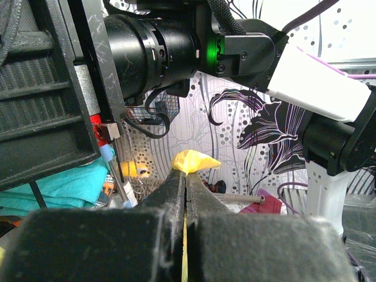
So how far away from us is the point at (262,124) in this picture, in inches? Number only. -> 30.1
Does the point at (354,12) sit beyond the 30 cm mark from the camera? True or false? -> True
